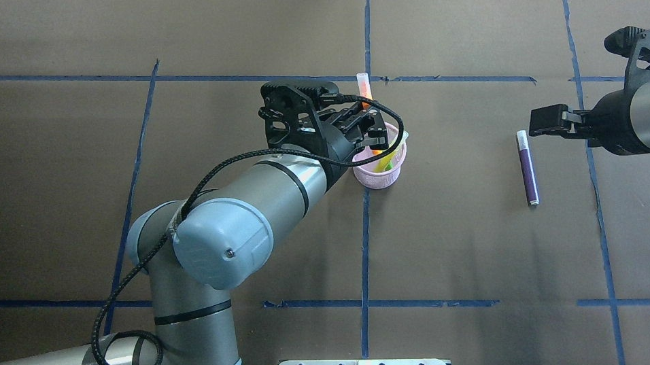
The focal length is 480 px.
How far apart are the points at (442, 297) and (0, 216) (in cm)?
74.6
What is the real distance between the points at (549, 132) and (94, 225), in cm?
73.1
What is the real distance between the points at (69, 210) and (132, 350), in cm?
44.7
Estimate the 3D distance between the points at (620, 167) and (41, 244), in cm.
99.1
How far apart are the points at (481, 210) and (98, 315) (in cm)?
63.6
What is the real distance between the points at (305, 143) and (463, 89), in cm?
46.3
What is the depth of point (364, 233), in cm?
79.4
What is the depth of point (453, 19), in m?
0.945
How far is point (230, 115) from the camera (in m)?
0.865
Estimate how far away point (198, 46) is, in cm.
91.9
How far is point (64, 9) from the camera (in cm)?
94.2
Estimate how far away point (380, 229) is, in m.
0.794
